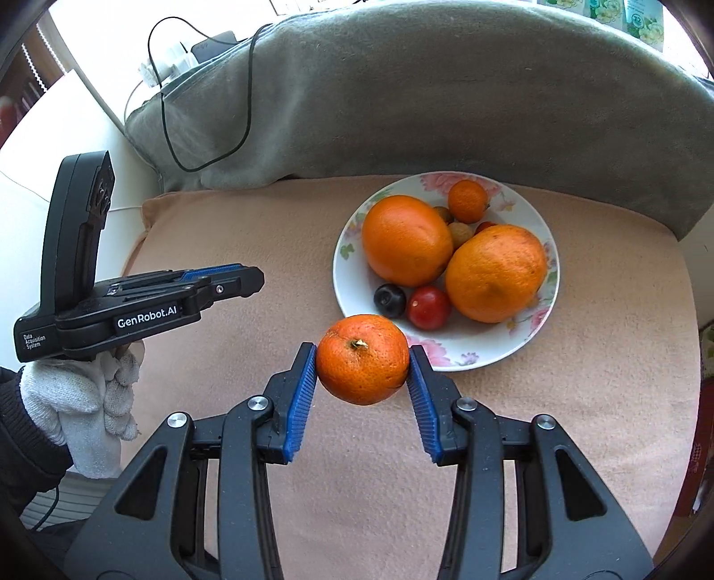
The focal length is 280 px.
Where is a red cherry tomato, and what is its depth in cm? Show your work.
Position in the image: (429, 307)
Opposite edges: (417, 328), (439, 289)
Apparent size = √((439 − 417)² + (328 − 289)²) = 45 px
Actual size ≈ 3.1 cm
Distance = focal length × actual size ÷ apparent size = 280 × 3.1 ÷ 45 = 19.3 cm
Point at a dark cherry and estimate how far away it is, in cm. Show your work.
Position in the image: (389, 300)
Opposite edges: (374, 301), (407, 301)
Apparent size = 407 − 374 = 33 px
Actual size ≈ 2.4 cm
Distance = focal length × actual size ÷ apparent size = 280 × 2.4 ÷ 33 = 20.4 cm
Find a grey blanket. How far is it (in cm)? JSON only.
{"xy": [402, 98], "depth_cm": 18.1}
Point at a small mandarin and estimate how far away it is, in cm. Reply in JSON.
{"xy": [363, 359], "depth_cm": 10.3}
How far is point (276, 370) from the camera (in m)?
0.22
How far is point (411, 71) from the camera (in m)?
0.16
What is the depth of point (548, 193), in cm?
21.5
